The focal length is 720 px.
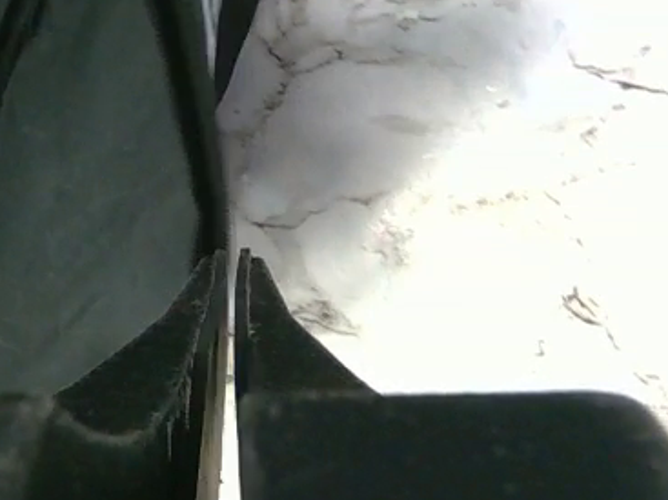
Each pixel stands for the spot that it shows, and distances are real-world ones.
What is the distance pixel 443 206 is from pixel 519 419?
201mm

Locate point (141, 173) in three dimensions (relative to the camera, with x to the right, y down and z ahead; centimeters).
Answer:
(-7.0, -2.8, 25.3)

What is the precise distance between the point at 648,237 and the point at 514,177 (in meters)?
0.04

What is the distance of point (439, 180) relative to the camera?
9.09 inches

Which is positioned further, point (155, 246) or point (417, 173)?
point (155, 246)

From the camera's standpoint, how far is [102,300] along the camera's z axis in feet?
0.89

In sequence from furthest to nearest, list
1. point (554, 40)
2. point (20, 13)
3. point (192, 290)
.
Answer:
point (20, 13), point (554, 40), point (192, 290)

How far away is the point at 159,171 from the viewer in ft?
0.83

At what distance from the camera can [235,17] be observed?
23.7cm

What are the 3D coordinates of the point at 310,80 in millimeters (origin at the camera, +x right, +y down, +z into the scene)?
(-8, -57, 237)

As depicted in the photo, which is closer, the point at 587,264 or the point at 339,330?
the point at 587,264

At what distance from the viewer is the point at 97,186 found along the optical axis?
25.3 centimetres

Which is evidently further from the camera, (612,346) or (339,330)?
(339,330)

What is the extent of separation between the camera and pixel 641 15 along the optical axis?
0.627 feet

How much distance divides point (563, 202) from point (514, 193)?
1.4 centimetres

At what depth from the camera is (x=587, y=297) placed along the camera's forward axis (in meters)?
0.23

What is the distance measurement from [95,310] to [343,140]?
0.386 feet

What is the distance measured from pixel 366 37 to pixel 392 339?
10.5 cm

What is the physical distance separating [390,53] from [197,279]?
0.12 meters

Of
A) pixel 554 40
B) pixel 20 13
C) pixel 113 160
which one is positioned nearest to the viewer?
pixel 554 40

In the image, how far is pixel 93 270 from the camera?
26.6 centimetres

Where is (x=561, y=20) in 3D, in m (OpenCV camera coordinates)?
(0.063, -0.064, 0.199)

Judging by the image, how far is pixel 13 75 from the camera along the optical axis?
233 millimetres
